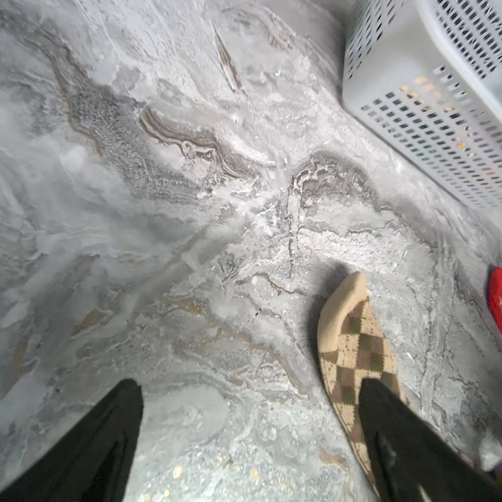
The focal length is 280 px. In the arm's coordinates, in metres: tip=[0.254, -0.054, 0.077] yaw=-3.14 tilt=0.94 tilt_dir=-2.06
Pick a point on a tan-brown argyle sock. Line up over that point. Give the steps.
Tan-brown argyle sock: pixel (357, 356)
Going straight down, the gripper lands at: (183, 376)
Offset right in the image ≈ 0.131 m
Offset up in the image ≈ 0.007 m
Image right, in the arm's axes = (cos(yaw), sin(yaw)) = (cos(-3.14), sin(-3.14)) = (-1.000, -0.002)
Image up, in the arm's axes = (-sin(yaw), cos(yaw)) = (0.002, -1.000)
Move = offset right × image right + offset up × image up = 0.131 × (-1.000, -0.002) + 0.007 × (0.002, -1.000) = (-0.131, -0.007) m
Goal = tip + move = (0.254, -0.054) + (-0.131, -0.007) = (0.123, -0.061) m
Distance to move = √((-0.131)² + (-0.007)²) = 0.131 m
Lined up before moving (within 0.02 m)? 0.131 ≥ 0.02, so no
